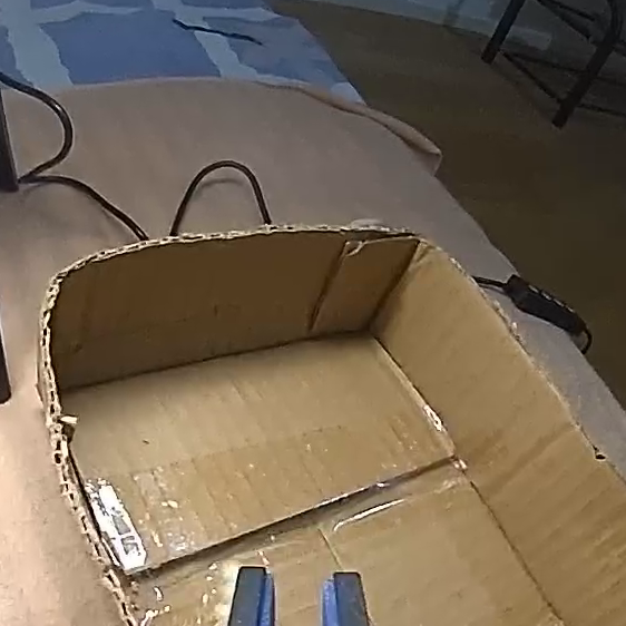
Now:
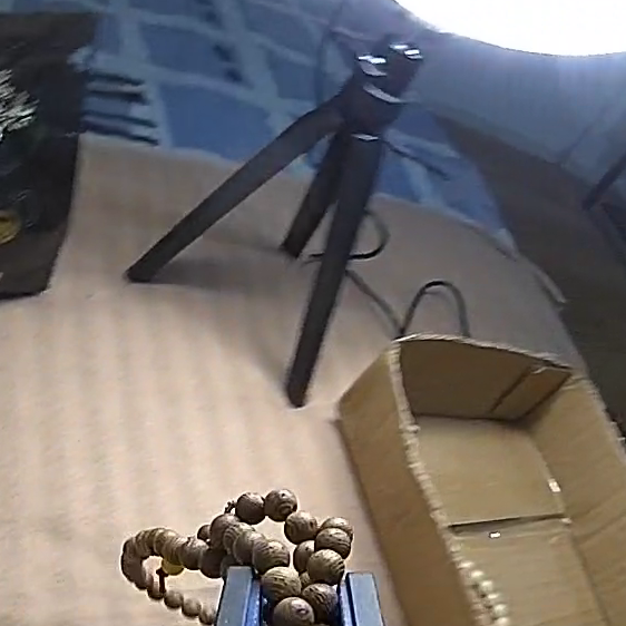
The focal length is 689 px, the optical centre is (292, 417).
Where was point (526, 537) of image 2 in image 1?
[392, 513]
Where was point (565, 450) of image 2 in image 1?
[436, 362]
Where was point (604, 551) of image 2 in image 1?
[525, 505]
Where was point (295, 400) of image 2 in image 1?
out of view
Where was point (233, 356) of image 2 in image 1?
out of view
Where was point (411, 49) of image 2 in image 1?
out of view
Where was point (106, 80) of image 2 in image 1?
out of view
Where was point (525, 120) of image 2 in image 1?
out of view
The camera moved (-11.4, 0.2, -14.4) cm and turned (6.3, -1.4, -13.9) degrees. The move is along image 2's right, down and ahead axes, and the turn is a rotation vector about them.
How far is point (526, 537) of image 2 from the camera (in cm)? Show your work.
Same point in image 1: (392, 513)
Lens distortion: too large to triangulate
Depth ≈ 40.5 cm
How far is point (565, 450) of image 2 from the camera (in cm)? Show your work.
Same point in image 1: (436, 362)
Lens distortion: too large to triangulate
Depth ≈ 44.0 cm
